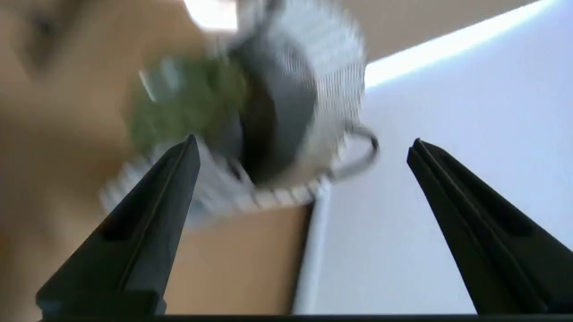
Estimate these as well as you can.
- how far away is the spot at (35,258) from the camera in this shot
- 593 millimetres from the camera.
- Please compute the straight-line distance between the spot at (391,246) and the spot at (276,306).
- Close to 474 millimetres.
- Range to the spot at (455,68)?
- I'd say 886 millimetres.
